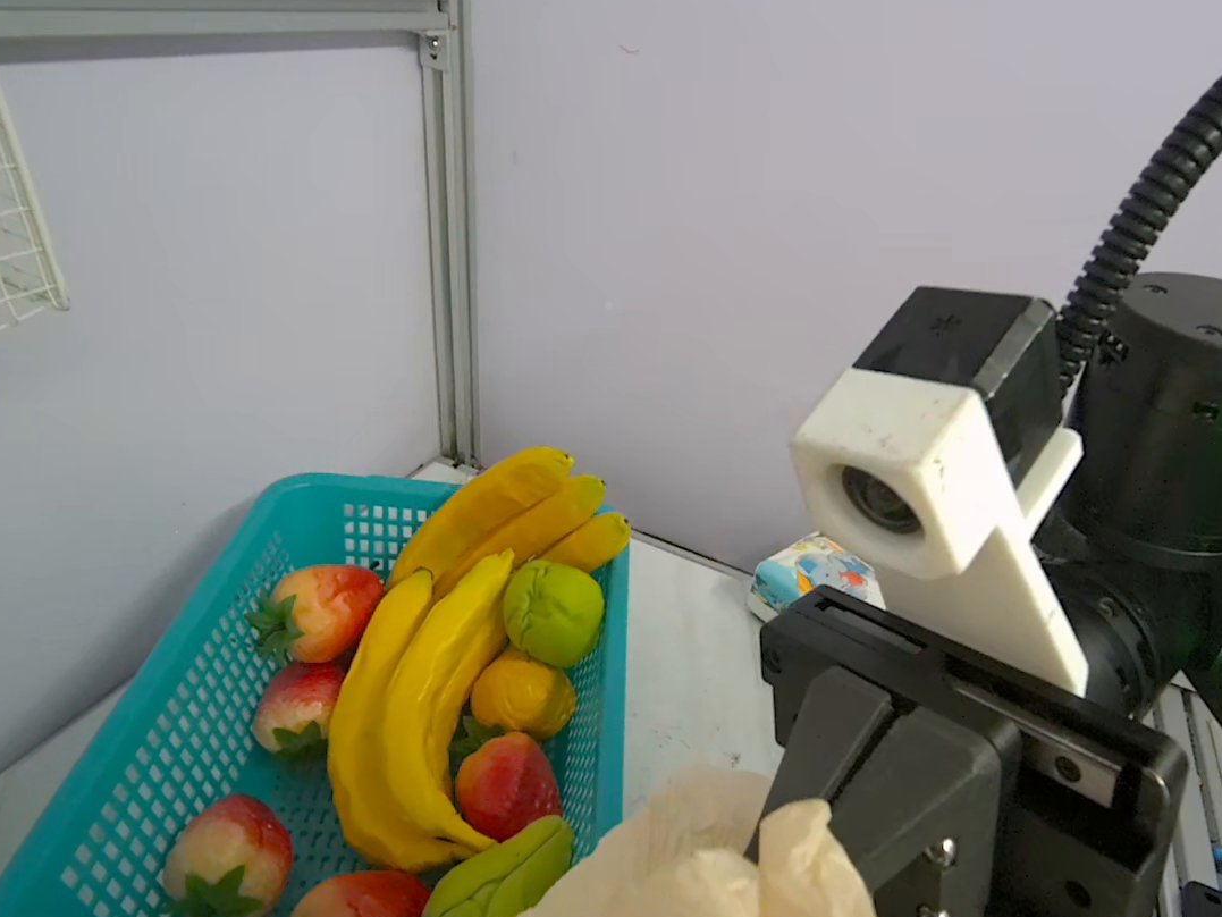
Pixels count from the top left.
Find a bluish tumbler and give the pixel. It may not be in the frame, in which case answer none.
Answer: none
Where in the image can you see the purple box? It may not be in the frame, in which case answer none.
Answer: none
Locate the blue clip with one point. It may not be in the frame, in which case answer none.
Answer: none
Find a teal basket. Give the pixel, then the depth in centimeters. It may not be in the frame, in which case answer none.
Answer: (141, 784), 39.7 centimeters
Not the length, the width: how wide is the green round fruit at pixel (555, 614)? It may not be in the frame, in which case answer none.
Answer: 6.7 centimeters.
